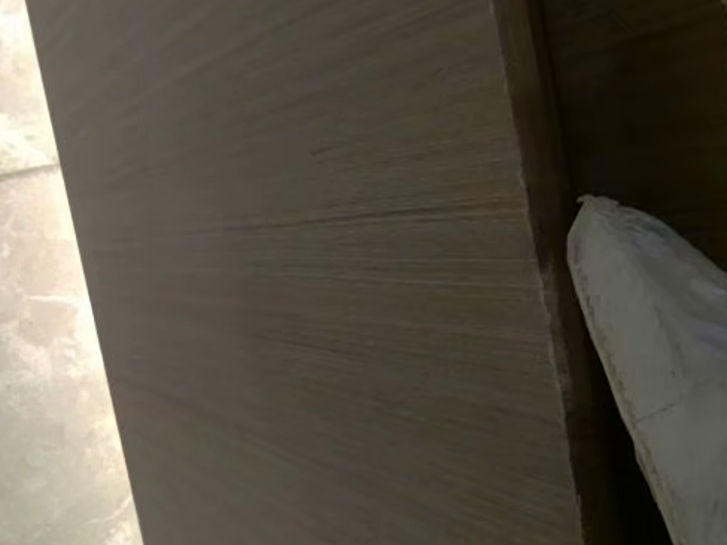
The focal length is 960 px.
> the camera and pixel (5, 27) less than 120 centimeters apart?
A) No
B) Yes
B
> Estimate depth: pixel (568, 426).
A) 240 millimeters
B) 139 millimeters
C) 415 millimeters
B
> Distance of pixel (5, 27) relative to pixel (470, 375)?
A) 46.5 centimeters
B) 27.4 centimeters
A
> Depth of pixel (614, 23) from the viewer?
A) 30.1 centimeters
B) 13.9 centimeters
B
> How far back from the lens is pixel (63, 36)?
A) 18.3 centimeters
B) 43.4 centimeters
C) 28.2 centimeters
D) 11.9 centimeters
C
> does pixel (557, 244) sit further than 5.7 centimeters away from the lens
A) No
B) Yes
B
